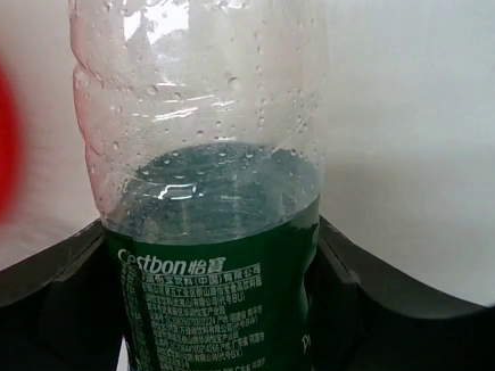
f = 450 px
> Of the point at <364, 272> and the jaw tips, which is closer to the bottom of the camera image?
the point at <364, 272>
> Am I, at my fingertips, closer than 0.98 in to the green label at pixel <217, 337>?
no
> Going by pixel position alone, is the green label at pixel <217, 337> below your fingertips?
yes
